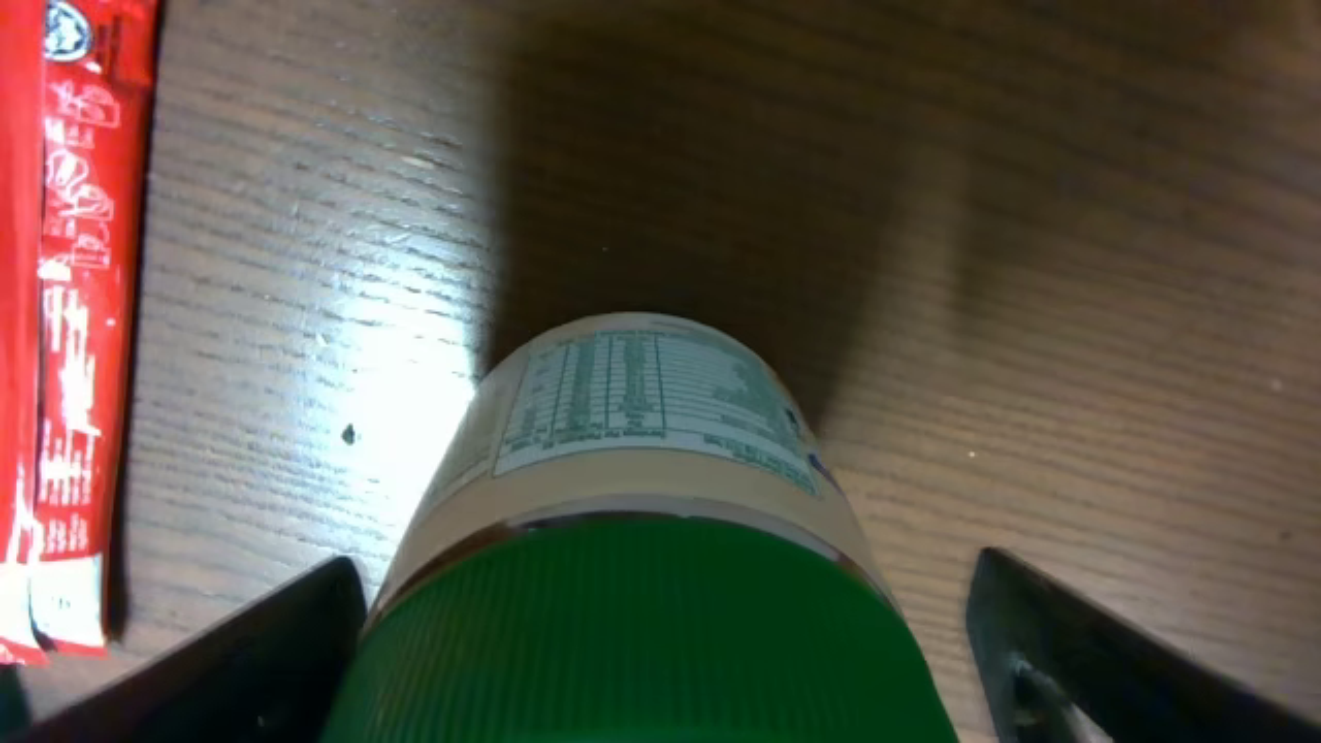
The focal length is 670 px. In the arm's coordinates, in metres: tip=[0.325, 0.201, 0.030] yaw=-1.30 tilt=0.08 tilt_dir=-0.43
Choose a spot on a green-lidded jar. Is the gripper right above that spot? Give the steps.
Green-lidded jar: pixel (634, 597)
Going straight down, the gripper lands at: (644, 467)
Error right in the picture ≈ -0.004 m
Error up in the picture ≈ 0.028 m (measured parallel to the ground, though from here the point appears below the landing spot)
Picture right, in the arm's axes = (cos(yaw), sin(yaw)) = (cos(-1.30), sin(-1.30)) = (0.267, -0.964)
Picture up, in the arm's axes = (-sin(yaw), cos(yaw)) = (0.964, 0.267)
Move = error right · picture right + error up · picture up = -0.004 · (0.267, -0.964) + 0.028 · (0.964, 0.267) = (0.026, 0.011) m
New position = tip + move = (0.325, 0.201) + (0.026, 0.011) = (0.351, 0.212) m
Length of the move = √(0.026² + 0.011²) = 0.028 m
Lined up (within 0.02 m)? 0.028 ≥ 0.02, so no
